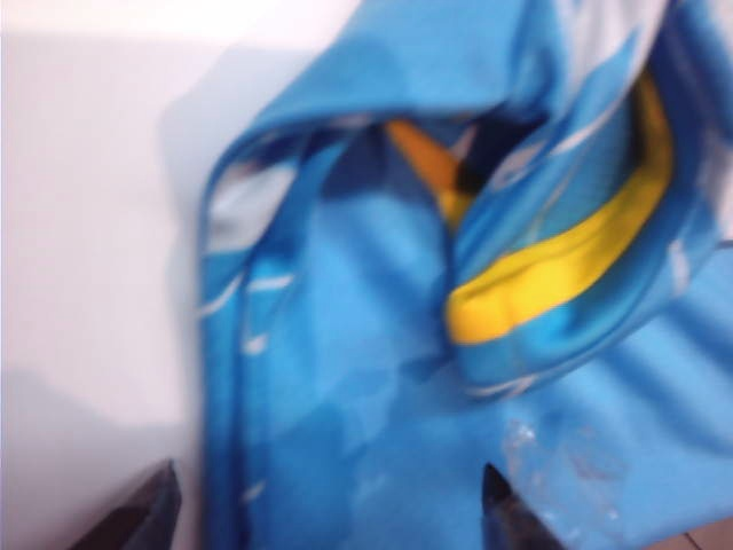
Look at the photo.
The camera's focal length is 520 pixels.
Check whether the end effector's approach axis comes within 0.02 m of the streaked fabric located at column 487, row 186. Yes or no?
No
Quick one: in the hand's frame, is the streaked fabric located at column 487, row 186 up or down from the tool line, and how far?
Up: 0.042 m
